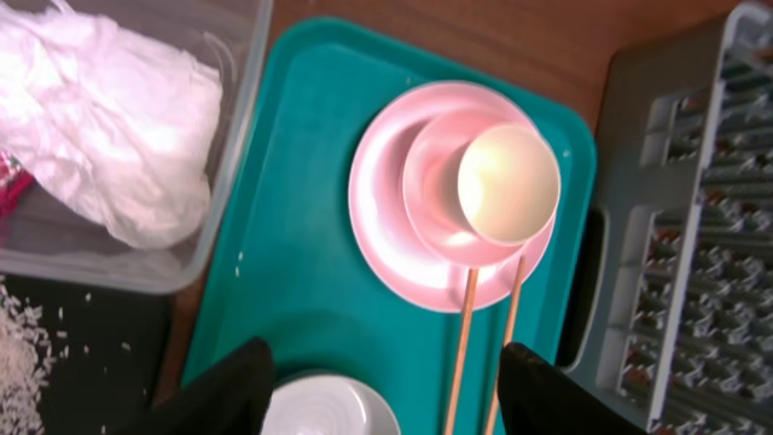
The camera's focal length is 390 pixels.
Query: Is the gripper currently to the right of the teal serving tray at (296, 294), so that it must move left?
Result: Yes
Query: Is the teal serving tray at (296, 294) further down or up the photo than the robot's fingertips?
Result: The teal serving tray at (296, 294) is further up in the photo.
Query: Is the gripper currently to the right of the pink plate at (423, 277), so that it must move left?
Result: No
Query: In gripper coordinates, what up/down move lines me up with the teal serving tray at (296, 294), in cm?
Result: Go 11.4 centimeters down.
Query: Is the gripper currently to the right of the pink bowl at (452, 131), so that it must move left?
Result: No
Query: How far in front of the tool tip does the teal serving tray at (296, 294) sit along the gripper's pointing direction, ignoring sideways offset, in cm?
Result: 17.6 centimeters more.
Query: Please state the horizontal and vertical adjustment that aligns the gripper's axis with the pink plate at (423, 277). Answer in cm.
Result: It's 2.9 centimeters right and 11.4 centimeters down in the gripper's frame.
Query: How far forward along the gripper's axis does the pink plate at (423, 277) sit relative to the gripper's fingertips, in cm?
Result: About 20.0 centimeters.
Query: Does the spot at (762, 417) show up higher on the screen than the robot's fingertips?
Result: No.
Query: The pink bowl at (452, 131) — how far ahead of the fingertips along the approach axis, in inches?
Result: 8.8 inches.
